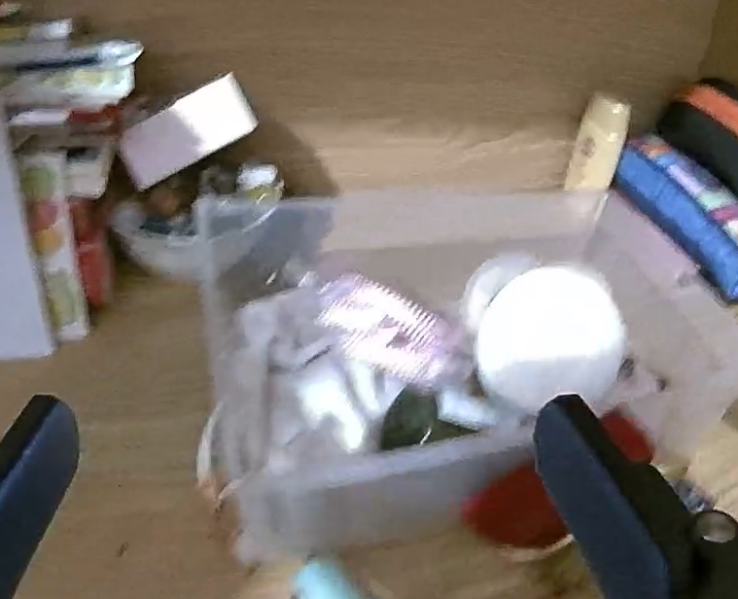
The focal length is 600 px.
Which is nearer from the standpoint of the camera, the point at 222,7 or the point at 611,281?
the point at 222,7

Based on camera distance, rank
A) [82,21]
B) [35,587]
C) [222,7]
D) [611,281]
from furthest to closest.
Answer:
[611,281], [222,7], [82,21], [35,587]

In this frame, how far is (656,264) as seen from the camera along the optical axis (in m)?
0.324

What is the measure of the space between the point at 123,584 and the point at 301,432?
9.8 centimetres

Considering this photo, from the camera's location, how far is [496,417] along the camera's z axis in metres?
0.244

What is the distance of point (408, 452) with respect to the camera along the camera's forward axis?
19.2 cm

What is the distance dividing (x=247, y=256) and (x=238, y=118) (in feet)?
0.243

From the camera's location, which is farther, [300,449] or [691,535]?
[300,449]

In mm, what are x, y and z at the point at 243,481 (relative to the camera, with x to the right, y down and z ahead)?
(-36, 55, 171)

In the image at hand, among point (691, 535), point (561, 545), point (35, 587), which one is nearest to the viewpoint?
point (691, 535)

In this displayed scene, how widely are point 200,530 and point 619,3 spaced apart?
1.532ft

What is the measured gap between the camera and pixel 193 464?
0.260m

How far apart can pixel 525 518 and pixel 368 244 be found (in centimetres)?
16.8

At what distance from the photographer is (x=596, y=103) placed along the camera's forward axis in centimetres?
42.7

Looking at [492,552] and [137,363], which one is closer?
[492,552]

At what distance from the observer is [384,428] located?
0.233 meters

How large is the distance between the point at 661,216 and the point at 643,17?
0.556 feet

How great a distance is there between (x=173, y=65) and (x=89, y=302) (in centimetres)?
15.6

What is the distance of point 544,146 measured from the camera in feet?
1.570

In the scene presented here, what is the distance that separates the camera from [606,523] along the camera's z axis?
0.083 metres

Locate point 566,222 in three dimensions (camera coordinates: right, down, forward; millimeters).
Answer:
(125, -46, 362)

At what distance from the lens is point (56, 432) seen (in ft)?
0.304

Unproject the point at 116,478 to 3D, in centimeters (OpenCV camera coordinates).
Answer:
(-11.1, 8.3, 24.5)
